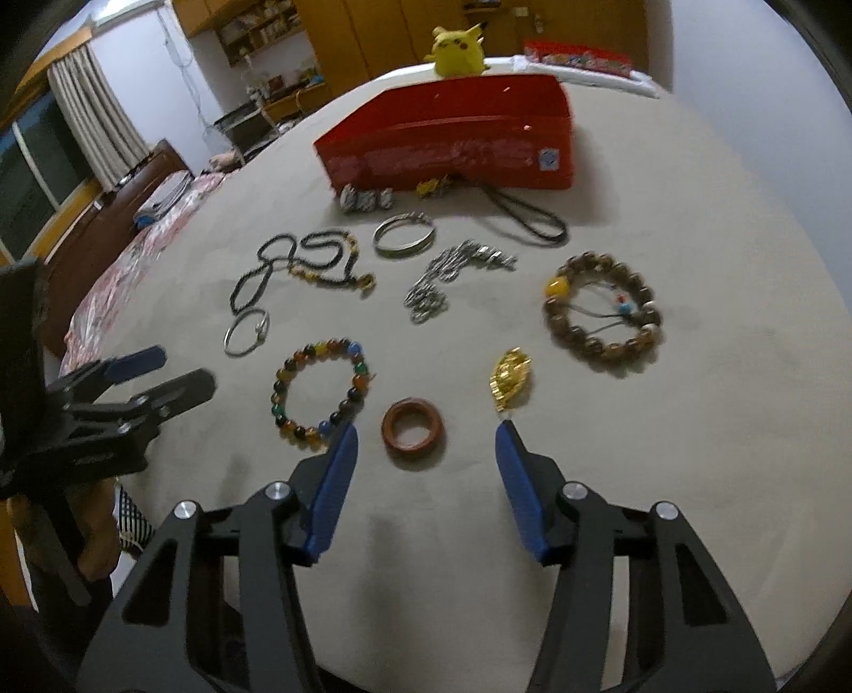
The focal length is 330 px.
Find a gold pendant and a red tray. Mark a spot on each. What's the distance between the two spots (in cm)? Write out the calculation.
Gold pendant: at (510, 373), depth ≈ 15.4 cm
Red tray: at (501, 131), depth ≈ 21.4 cm
Offset in the image plane ≈ 18.7 cm
Depth offset = 21.4 - 15.4 = 6.0 cm
Distance = sqrt(offset in the image plane^2 + depth offset^2) = sqrt(18.7^2 + 6.0^2) = 19.6 cm
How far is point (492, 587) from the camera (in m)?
0.108
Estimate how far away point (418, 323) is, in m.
0.192
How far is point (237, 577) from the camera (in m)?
0.126
